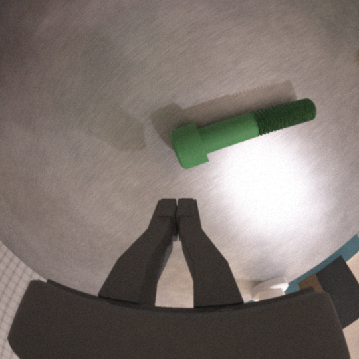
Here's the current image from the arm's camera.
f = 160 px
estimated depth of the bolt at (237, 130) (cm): 10.4
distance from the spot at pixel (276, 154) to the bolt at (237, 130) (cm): 6.3
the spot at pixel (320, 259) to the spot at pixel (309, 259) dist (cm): 5.6
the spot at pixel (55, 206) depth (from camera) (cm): 17.6
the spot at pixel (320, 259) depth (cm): 24.5
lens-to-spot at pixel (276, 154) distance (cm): 13.7
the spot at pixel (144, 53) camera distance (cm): 10.0
